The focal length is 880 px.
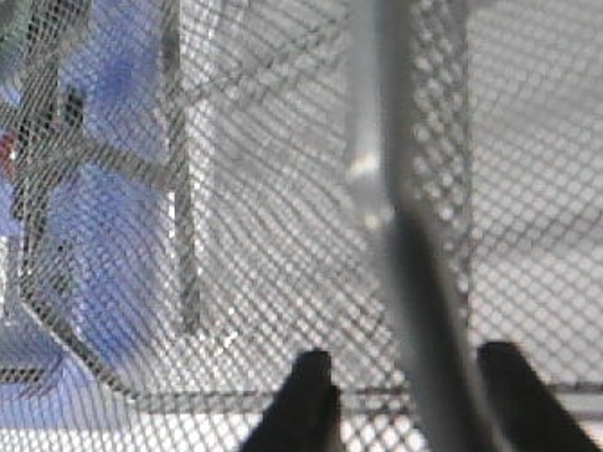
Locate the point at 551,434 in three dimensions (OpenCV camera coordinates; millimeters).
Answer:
(24, 20, 85)

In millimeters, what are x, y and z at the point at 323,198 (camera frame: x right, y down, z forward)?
(7, -9, 281)

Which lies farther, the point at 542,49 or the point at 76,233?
the point at 76,233

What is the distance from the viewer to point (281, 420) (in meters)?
0.095

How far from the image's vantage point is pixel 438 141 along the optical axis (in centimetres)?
23.9

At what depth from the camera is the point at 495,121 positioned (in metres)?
0.228

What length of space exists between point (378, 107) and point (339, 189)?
204mm

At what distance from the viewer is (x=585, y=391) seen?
0.152 metres

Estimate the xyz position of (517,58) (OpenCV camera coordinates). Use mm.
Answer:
(56, -43, 224)

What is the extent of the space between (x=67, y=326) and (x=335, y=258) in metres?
0.086

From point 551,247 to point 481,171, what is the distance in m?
0.029

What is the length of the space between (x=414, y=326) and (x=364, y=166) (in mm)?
16

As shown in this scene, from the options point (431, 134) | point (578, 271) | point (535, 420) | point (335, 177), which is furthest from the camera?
point (335, 177)

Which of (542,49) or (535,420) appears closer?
(535,420)

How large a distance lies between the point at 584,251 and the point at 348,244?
0.083 metres

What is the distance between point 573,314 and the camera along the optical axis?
0.210 metres

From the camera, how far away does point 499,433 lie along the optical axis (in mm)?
89

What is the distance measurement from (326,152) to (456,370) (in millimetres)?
206

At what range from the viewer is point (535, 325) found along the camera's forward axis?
0.720 feet

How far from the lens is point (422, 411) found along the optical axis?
0.269ft

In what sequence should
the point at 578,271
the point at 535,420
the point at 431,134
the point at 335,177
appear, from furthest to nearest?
1. the point at 335,177
2. the point at 431,134
3. the point at 578,271
4. the point at 535,420

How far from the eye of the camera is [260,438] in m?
0.091
